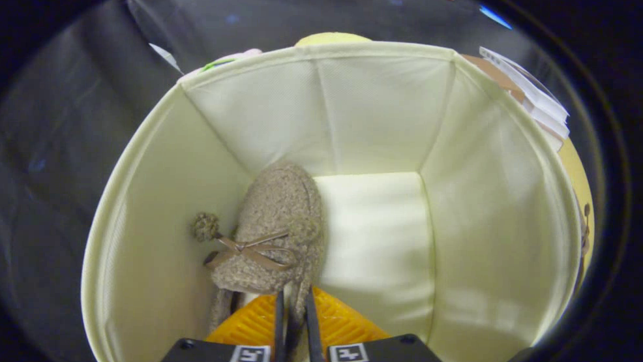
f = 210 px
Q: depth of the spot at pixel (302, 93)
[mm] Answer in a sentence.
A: The spot at pixel (302, 93) appears at a camera distance of 132 millimeters.
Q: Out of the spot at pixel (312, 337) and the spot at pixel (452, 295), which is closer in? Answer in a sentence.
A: Out of the spot at pixel (312, 337) and the spot at pixel (452, 295), closest to the camera is the spot at pixel (312, 337).
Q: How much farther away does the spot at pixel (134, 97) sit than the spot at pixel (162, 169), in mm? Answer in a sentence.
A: Behind the spot at pixel (162, 169), at a greater camera distance, sits the spot at pixel (134, 97), by 279 millimeters.
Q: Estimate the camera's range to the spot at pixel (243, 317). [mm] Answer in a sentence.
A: Along the camera's viewing axis, the spot at pixel (243, 317) is 85 millimeters out.
